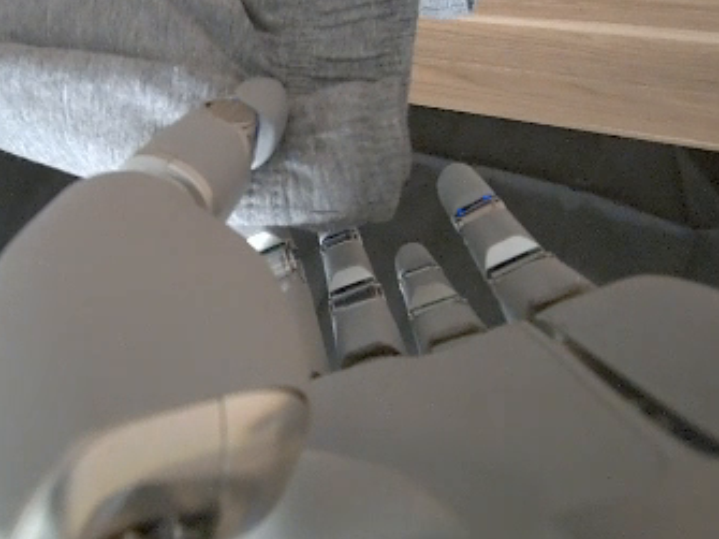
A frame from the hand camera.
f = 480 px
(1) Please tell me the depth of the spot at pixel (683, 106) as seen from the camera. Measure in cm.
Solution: It's 46.9 cm away.
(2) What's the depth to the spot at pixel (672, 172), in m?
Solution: The spot at pixel (672, 172) sits about 0.544 m away.
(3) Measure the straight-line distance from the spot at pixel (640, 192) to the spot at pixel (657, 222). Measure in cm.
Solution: Around 3.0 cm.
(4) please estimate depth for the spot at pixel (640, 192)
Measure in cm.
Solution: Somewhere near 54.4 cm.
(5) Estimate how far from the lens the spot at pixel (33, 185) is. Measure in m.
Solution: I'd say 0.591 m.
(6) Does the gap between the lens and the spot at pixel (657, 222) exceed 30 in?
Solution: No.
